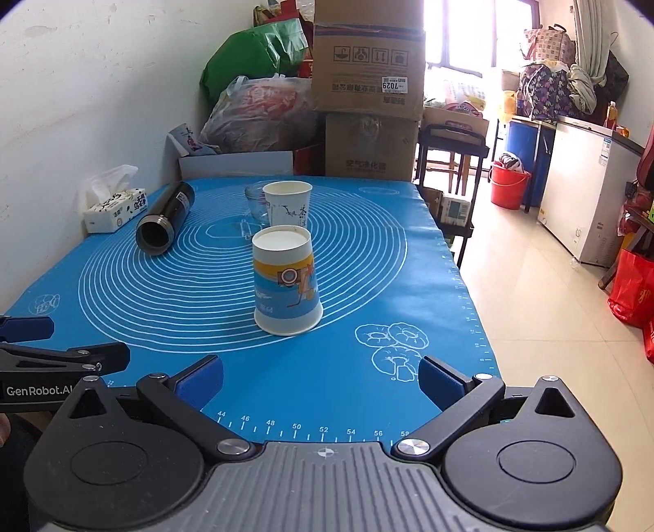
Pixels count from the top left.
The physical width of the printed cup at 289,307 comes out to 55 millimeters.
Of the printed cup at 289,307 and the tissue box at 110,215, the shallower in depth is the printed cup.
The length of the printed cup at 289,307 is about 101 millimeters.
